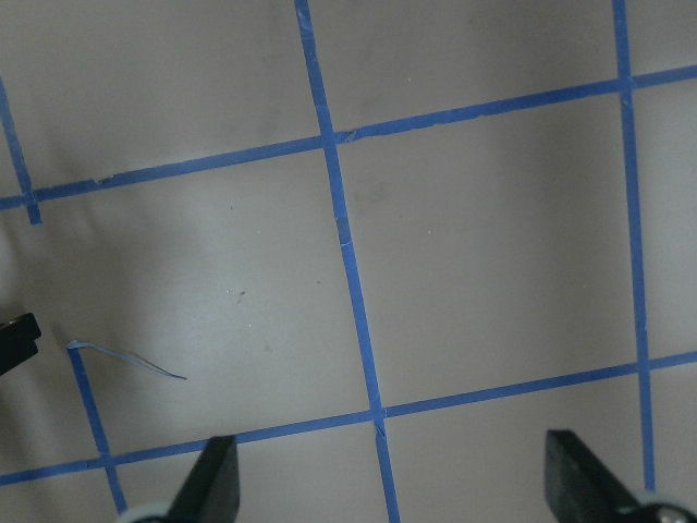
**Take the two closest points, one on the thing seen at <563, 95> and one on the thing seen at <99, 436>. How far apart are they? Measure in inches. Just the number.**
11.2

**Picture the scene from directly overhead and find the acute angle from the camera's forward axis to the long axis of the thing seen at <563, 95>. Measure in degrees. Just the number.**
84

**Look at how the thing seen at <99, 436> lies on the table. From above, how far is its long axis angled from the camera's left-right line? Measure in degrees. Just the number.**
80

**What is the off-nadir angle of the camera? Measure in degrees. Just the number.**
11

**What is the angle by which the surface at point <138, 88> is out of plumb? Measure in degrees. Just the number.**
90

